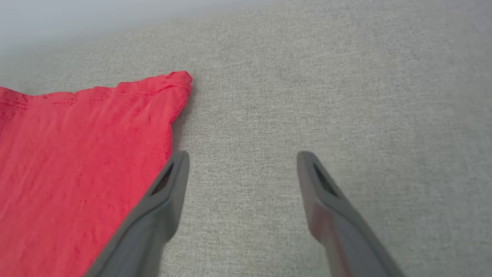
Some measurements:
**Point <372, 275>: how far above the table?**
0.107 m

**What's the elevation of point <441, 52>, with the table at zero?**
0.000 m

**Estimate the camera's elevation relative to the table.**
0.183 m

